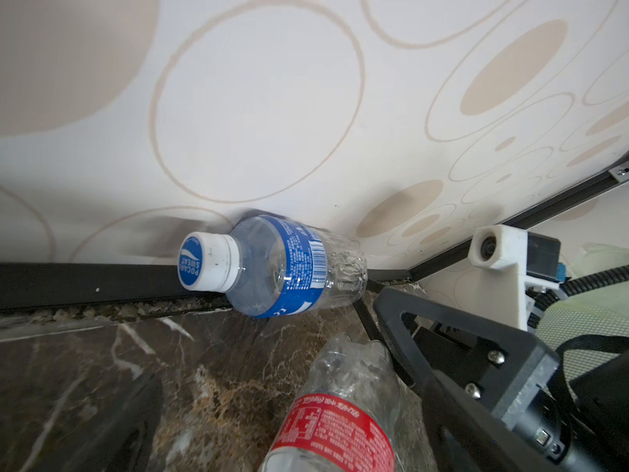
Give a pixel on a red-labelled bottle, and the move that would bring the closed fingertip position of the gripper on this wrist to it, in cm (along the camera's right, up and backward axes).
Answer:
[337, 417], offset (2.1, -3.4, -4.0)

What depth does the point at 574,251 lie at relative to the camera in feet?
1.911

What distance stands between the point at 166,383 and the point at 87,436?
7.0cm

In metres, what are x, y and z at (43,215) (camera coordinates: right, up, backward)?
(-0.119, 0.008, -0.104)

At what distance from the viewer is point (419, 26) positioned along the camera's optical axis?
0.118m

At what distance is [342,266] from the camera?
20.7cm

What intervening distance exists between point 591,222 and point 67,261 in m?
0.810

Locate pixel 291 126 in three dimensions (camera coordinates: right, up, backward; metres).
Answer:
(-0.012, 0.052, -0.134)

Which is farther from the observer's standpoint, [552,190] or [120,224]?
[552,190]

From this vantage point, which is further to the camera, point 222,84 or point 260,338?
point 260,338

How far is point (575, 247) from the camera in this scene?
583mm

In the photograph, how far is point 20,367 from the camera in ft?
0.285

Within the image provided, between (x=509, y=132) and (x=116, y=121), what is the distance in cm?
29.5

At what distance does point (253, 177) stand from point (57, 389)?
123 mm

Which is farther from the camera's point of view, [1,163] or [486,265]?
[486,265]

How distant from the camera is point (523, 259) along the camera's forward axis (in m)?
0.204

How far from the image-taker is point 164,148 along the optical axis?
110 millimetres

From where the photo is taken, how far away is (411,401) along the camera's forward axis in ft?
1.048
